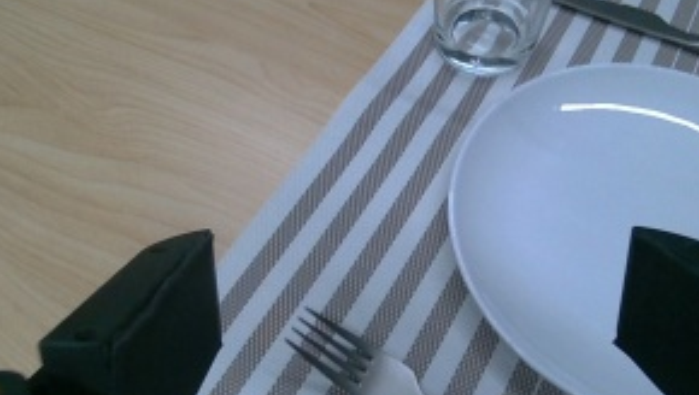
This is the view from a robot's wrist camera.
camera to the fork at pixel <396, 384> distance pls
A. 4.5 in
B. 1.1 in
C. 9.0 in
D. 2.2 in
C.
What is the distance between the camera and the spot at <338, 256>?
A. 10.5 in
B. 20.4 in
A.
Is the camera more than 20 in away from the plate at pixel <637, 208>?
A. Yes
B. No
B.
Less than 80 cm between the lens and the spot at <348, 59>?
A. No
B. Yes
B.
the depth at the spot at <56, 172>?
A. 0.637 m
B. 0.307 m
B.
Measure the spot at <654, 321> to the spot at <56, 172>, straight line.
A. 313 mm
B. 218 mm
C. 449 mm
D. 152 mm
A.
